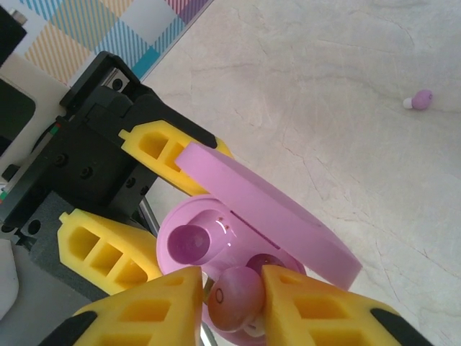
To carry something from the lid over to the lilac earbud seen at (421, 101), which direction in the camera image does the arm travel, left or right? right
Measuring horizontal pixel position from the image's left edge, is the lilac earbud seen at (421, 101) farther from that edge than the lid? yes
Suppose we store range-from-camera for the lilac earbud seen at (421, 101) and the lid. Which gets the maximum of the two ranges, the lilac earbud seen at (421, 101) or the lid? the lilac earbud
